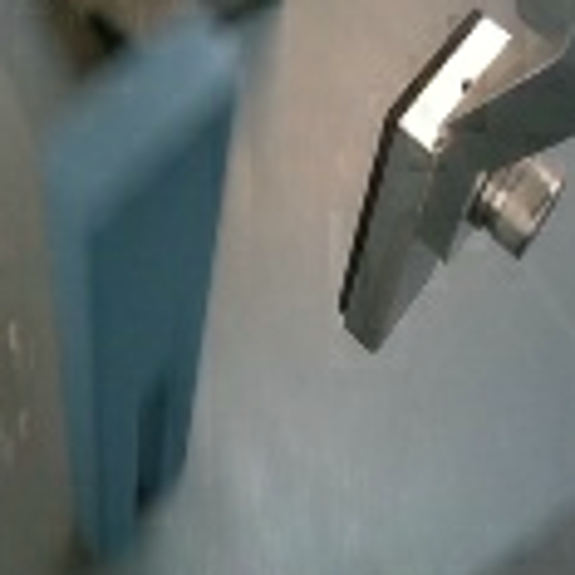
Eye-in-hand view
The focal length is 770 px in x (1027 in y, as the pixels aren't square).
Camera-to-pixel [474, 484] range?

287 mm.

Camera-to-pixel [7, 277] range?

285 mm.

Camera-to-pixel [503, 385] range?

306 mm.

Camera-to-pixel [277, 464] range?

276 mm.

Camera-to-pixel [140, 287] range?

159 mm.

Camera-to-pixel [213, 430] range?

276 mm.

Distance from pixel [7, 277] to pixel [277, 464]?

115 mm.

